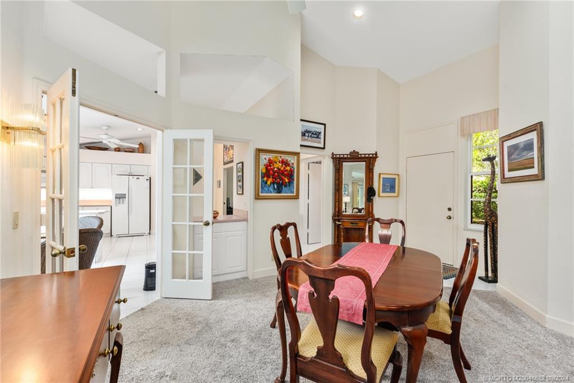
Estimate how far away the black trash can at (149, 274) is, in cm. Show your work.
Edge pixels: (149, 262), (149, 291)
Physical size ≈ 35.6 cm
Size in the image = 291 − 262 = 29 px
Focal length ≈ 260 px
Distance from the camera = focal length × physical size / size in the image = 260 × 35.6 / 29 = 319.2 cm
